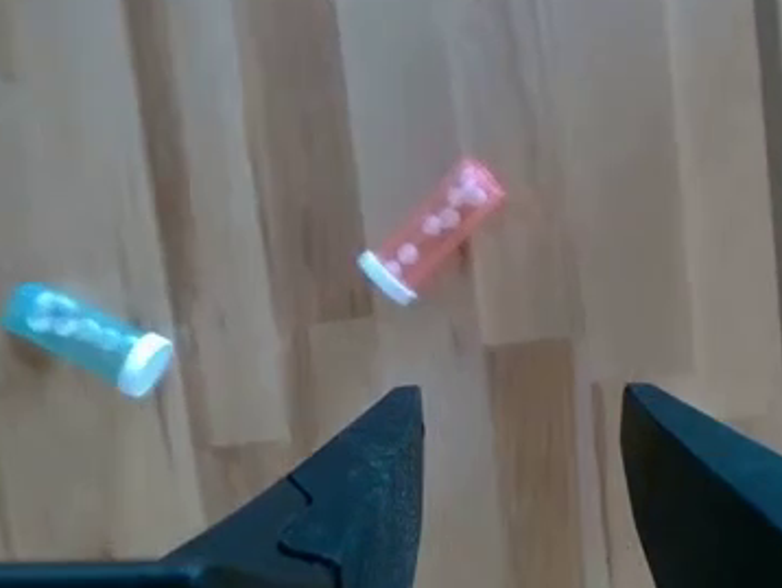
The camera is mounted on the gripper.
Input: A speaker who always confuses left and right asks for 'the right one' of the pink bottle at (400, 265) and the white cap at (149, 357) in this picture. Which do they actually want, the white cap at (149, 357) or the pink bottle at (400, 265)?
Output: The white cap
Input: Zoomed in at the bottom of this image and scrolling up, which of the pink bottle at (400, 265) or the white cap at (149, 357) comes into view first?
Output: The white cap
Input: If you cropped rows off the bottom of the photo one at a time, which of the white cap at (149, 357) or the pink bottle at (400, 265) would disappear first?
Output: The white cap
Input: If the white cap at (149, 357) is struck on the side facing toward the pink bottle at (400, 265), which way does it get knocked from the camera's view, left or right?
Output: Left
